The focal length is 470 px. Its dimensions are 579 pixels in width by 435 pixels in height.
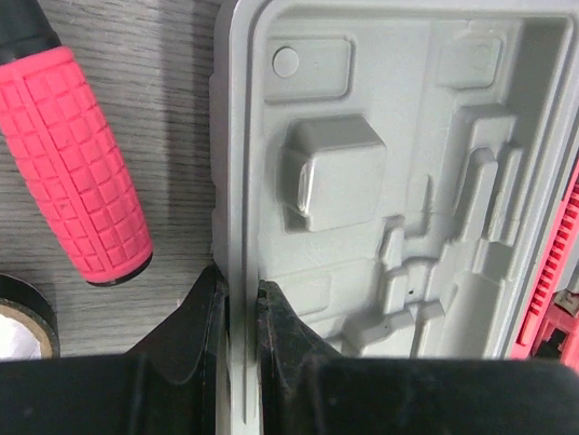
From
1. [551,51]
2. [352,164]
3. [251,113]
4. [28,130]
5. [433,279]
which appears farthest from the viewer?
[433,279]

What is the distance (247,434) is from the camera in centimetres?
15.6

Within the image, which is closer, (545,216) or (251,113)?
(251,113)

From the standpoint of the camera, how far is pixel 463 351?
0.210 meters

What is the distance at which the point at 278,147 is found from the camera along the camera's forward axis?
136mm

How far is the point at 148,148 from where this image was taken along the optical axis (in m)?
0.125

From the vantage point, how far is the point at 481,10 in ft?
0.453

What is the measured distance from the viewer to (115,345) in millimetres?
143

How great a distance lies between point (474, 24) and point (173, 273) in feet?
0.405

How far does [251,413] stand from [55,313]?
0.233 feet

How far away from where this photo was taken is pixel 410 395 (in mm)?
33

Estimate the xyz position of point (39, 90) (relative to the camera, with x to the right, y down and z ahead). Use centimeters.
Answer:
(-5.1, -2.6, 9.1)

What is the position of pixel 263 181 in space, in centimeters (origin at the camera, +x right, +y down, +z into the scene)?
(-0.8, -1.0, 13.9)

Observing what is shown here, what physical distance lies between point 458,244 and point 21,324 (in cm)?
15.2

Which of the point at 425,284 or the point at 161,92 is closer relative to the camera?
the point at 161,92

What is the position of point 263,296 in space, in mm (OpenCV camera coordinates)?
(-7, 20, 120)

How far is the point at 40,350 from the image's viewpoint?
11.8 cm

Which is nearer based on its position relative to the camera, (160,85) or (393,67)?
(160,85)

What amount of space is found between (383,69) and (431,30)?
2.0 cm

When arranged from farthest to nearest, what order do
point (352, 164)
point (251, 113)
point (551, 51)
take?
point (551, 51), point (352, 164), point (251, 113)

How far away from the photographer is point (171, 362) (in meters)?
0.076

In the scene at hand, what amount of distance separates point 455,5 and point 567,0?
0.139ft

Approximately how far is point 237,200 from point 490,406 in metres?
0.095
